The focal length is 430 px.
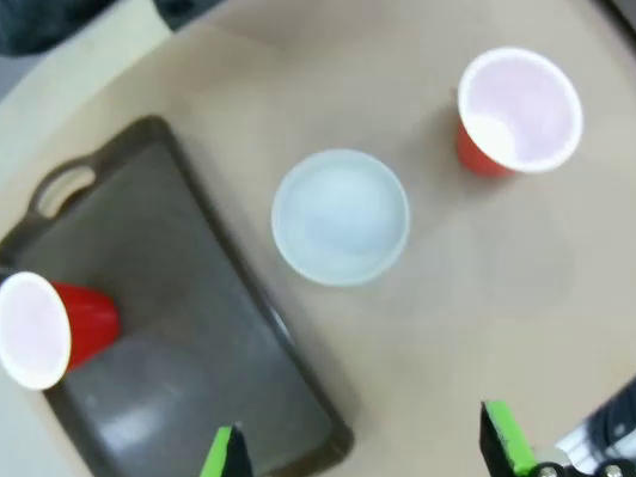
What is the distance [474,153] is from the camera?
1.046 feet

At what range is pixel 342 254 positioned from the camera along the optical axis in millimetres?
389

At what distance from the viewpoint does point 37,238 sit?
1.300ft

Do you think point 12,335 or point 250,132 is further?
point 250,132

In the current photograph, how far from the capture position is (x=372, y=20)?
40.8cm

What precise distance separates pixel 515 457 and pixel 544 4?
1.553 feet

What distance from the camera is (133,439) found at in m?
0.385

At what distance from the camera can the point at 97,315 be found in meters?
0.354

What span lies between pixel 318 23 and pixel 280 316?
0.299 m

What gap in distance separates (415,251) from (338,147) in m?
0.122

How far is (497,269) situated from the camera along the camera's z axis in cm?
38.1

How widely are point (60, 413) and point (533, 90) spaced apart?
54.0 centimetres

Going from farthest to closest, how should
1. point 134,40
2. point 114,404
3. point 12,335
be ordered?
point 134,40 > point 114,404 > point 12,335

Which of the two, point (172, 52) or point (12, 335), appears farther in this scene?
point (172, 52)

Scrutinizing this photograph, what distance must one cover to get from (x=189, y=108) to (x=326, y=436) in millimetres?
350

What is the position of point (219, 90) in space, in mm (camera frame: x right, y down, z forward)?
(-99, -149, 412)

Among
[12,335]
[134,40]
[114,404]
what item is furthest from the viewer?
[134,40]

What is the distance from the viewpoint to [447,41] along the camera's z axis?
1.308 ft

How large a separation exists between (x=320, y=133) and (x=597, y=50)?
12.69 inches

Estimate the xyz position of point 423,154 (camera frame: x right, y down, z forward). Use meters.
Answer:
(0.099, -0.080, 0.397)

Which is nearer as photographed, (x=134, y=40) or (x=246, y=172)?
(x=246, y=172)

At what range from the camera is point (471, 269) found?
38.5cm

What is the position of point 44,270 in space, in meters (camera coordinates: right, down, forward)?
(-0.288, 0.031, 0.394)
